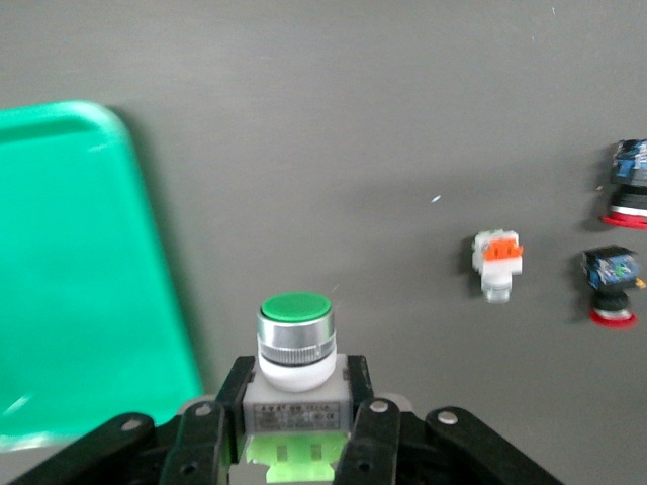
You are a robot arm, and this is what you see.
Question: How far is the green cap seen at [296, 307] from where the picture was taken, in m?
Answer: 0.143 m

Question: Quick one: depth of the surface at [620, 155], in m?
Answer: 0.349 m

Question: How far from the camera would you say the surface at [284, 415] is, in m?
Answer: 0.134 m

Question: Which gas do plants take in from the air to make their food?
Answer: Carbon dioxide

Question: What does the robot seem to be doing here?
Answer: It seems to be picking up small switch-like parts, perhaps to sort them into a tray.

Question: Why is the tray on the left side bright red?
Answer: It isn't red; it's green.

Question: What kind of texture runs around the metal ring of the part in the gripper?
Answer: Fine vertical ridges

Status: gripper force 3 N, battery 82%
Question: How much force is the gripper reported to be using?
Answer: 3 N

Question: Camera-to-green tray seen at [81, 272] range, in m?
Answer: 0.388 m

